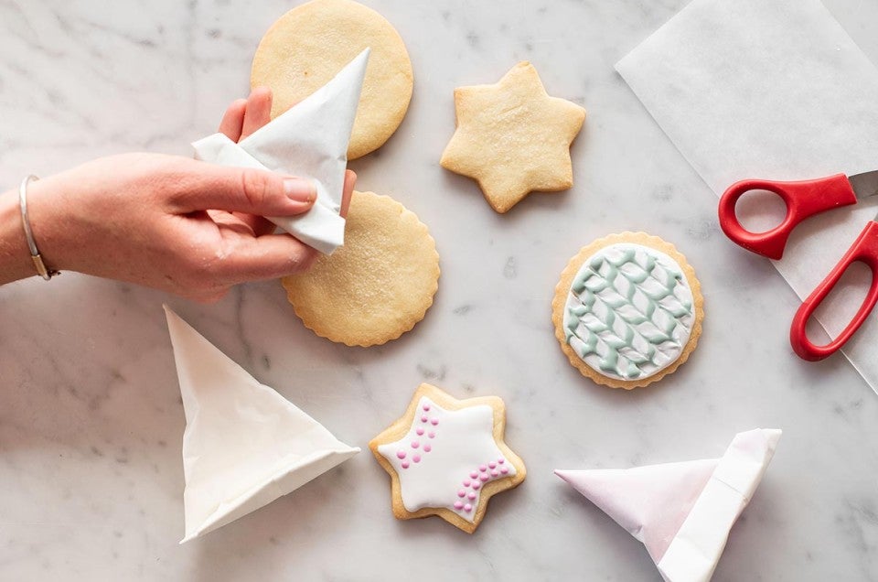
- the six-pointed star cookie at 447,458 span across: 7.5 centimeters
- longest side of the folded parchment triangle at 240,437: 11.0 centimeters
- the sugar cookie at 628,309 measured width: 7.7 centimeters
